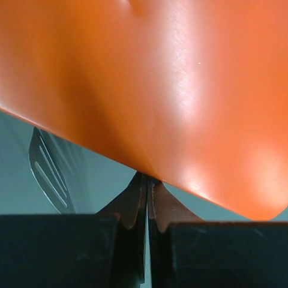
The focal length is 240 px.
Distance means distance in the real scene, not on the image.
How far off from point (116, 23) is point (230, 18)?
43 millimetres

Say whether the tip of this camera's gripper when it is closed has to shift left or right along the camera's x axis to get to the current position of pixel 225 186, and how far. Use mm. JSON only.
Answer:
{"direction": "right", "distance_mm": 44}

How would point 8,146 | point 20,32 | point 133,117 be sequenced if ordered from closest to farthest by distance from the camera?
point 20,32, point 133,117, point 8,146

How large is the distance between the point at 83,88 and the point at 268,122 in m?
0.089

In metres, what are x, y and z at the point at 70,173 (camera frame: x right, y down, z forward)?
(-0.055, 0.022, 0.176)

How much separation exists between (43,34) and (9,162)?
111mm

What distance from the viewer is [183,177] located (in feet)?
0.404

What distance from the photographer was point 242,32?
0.297 feet

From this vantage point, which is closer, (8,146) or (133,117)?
(133,117)

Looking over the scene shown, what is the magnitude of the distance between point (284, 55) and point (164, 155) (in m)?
0.068

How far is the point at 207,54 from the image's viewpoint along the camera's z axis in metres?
0.093

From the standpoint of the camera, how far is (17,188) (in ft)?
0.562

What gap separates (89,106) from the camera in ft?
0.312

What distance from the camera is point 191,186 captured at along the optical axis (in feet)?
0.417

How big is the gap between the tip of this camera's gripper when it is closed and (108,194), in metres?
0.062

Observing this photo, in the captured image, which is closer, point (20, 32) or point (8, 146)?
point (20, 32)

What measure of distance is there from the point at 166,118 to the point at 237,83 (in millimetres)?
34

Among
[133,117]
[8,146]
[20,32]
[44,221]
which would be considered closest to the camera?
[44,221]

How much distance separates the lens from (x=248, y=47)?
94 mm

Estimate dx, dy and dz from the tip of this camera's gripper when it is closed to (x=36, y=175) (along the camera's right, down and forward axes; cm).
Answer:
(-8.0, 0.3, 2.0)

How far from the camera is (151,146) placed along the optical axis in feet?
0.361

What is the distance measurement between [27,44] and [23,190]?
0.413 ft

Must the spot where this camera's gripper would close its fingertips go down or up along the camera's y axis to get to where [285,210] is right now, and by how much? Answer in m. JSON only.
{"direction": "down", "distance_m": 0.063}

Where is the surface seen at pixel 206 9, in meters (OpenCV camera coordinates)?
(0.023, -0.049, 0.084)

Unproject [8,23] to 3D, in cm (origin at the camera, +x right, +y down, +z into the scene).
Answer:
(-4.5, -4.0, 7.7)

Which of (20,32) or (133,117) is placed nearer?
(20,32)

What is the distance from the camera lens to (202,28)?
88 mm
